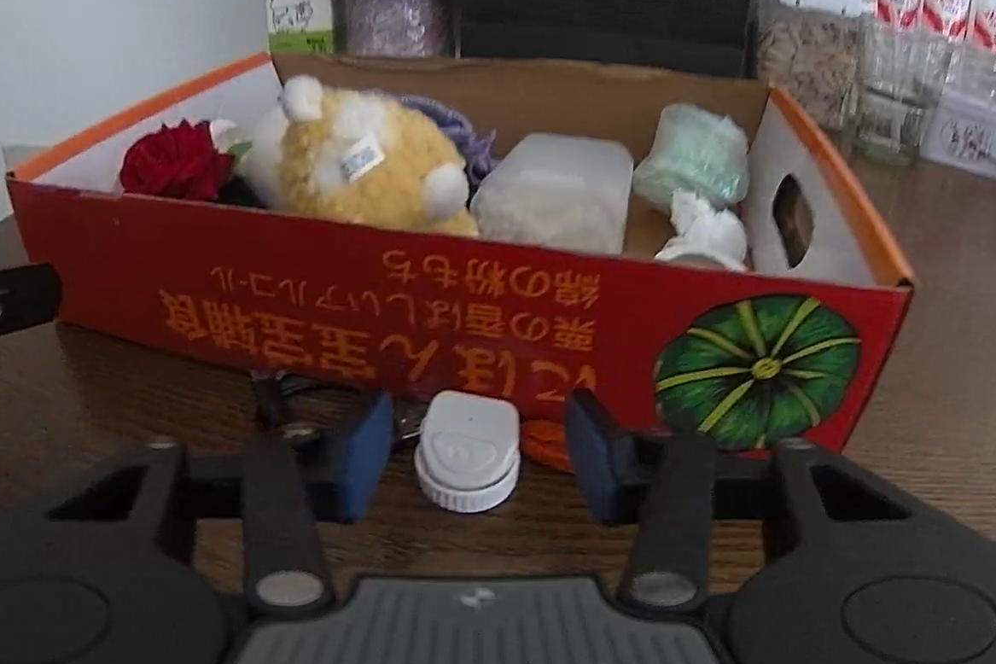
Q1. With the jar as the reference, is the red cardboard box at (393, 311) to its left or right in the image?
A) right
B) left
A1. B)

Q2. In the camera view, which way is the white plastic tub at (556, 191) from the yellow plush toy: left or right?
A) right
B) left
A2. A)

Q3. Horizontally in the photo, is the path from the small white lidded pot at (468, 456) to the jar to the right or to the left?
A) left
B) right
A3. B)

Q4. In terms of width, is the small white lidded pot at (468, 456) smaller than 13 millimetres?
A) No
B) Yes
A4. A)

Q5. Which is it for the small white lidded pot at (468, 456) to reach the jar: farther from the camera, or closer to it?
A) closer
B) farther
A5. B)

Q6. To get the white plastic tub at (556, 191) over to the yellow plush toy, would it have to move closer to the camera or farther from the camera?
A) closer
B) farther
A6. A)

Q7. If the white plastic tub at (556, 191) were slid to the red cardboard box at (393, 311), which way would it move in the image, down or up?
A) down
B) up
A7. A)

